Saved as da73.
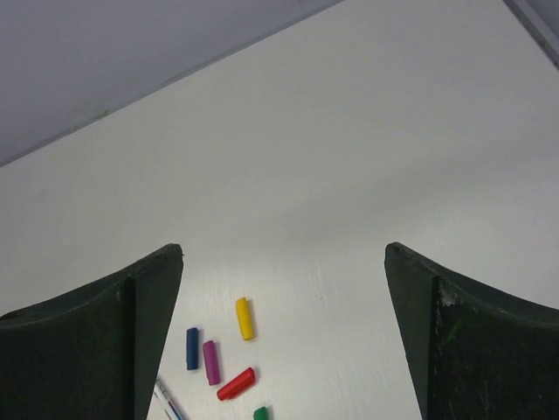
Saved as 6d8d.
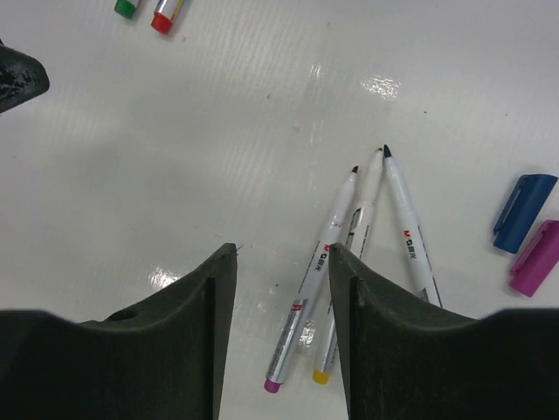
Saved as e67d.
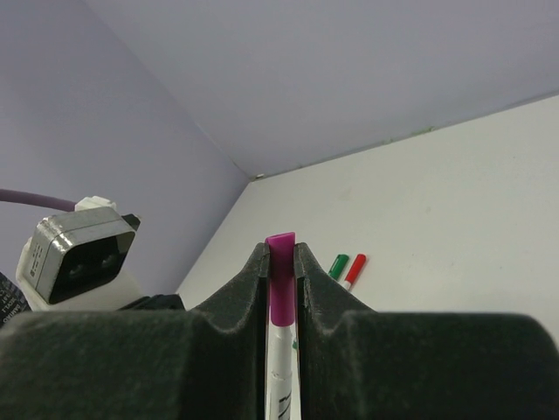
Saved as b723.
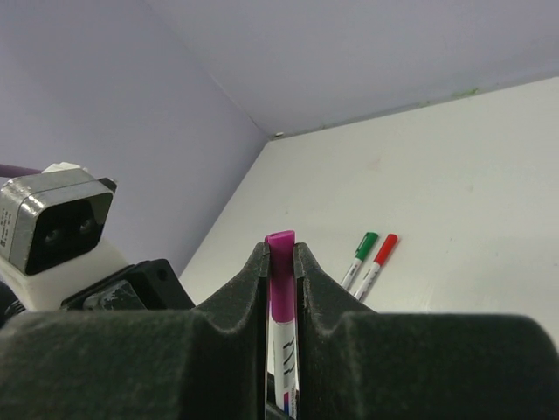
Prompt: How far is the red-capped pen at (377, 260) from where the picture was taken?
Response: Roughly 41.1 cm

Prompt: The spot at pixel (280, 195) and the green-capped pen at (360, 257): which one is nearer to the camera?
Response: The green-capped pen at (360, 257)

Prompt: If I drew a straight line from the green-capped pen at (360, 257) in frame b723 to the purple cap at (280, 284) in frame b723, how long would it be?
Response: Roughly 30.1 cm

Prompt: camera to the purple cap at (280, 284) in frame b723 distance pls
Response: Roughly 14.8 cm

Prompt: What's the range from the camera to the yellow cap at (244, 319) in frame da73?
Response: Roughly 34.9 cm

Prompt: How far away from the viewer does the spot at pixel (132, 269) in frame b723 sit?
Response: Roughly 19.3 cm

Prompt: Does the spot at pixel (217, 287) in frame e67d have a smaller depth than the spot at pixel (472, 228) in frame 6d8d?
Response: Nope

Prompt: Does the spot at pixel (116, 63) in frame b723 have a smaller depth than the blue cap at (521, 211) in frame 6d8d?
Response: Nope

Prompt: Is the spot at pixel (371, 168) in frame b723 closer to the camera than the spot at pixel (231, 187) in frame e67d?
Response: Yep

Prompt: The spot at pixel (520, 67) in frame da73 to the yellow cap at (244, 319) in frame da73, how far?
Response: Roughly 38.8 cm

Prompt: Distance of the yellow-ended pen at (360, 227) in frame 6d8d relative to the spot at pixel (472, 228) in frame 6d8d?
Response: Roughly 5.9 cm

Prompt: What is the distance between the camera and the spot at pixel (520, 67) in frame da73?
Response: Roughly 35.5 cm

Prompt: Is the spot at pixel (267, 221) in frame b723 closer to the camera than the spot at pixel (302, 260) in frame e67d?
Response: Nope

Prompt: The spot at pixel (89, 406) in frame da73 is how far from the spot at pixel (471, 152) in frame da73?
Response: Roughly 36.5 cm

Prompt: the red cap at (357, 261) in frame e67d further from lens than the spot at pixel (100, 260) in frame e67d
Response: Yep

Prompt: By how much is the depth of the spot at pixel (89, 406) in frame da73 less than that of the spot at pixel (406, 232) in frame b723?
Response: 33.7 cm

